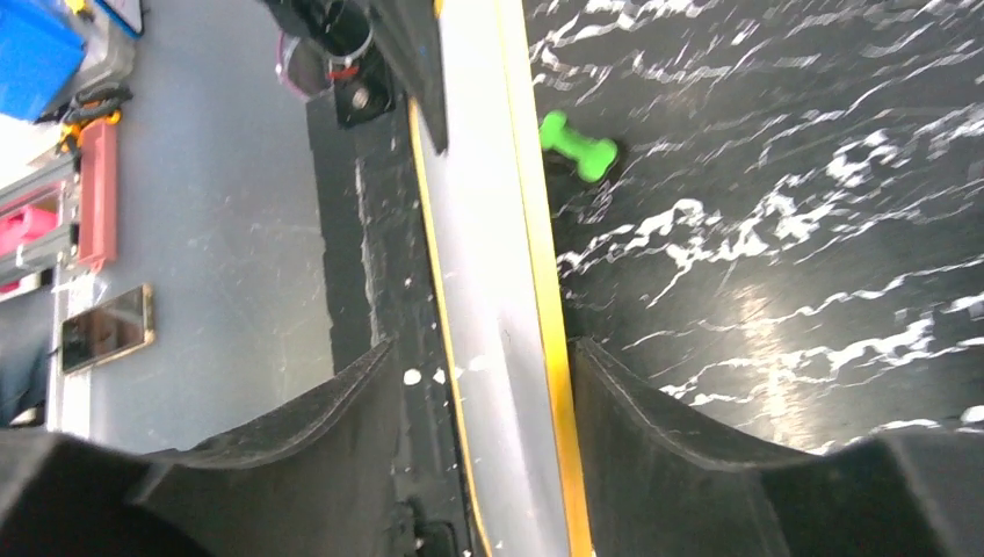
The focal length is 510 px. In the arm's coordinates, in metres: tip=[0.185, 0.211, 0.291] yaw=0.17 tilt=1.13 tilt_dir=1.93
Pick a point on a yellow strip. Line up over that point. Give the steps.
Yellow strip: pixel (514, 41)
Where the gripper would land: (606, 375)
Error right in the image ≈ 0.025 m (as if seen from straight overhead; perspective puts the point's pixel left of the landing spot)
Error up in the image ≈ 0.076 m
Image right, in the arm's axes = (cos(yaw), sin(yaw)) = (cos(0.17), sin(0.17)) = (0.986, 0.169)
Image up, in the arm's axes = (-sin(yaw), cos(yaw)) = (-0.169, 0.986)
Move = error right · image right + error up · image up = 0.025 · (0.986, 0.169) + 0.076 · (-0.169, 0.986) = (0.012, 0.079) m
Target = tip + move = (0.185, 0.211) + (0.012, 0.079) = (0.197, 0.290) m
Length of the move = √(0.012² + 0.079²) = 0.080 m
Lined up before the move (within 0.02 m)? 0.080 ≥ 0.02, so no
